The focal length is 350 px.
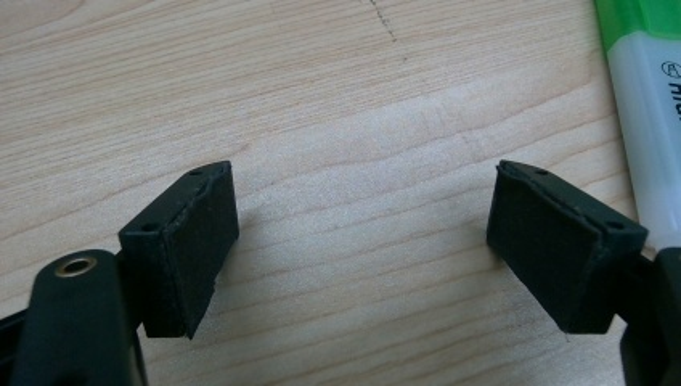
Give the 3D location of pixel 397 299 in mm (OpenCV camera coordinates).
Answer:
(16, 30, 97)

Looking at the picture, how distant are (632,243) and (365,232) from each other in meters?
0.062

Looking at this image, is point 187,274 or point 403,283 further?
point 403,283

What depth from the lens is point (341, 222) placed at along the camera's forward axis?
0.106 metres

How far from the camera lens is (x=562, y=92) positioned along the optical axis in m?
0.127

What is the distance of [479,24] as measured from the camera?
14.1 cm

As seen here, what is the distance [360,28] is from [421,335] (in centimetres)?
11.5

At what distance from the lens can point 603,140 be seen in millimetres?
118

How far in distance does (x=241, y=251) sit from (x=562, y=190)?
0.275 feet

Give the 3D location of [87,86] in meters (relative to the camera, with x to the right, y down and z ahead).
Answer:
(-0.093, -0.039, 0.127)

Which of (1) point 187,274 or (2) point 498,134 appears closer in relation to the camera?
(1) point 187,274

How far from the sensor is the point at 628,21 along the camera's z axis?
125mm

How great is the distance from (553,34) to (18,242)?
0.201m

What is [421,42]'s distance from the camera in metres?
0.136

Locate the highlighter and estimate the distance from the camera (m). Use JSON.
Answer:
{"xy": [651, 121], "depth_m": 0.107}

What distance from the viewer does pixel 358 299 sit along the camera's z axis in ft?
0.318

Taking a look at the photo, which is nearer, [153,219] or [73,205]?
[153,219]

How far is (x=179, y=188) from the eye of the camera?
7.7 centimetres
